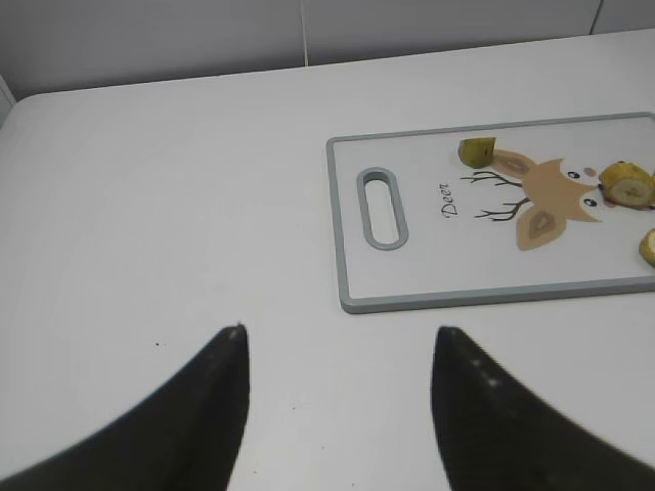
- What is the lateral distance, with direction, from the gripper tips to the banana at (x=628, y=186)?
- My estimate is 26.3cm to the right.
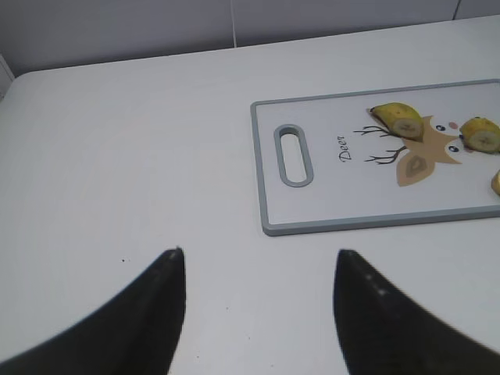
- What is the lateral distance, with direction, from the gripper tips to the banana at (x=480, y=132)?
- My estimate is 26.1cm to the right.
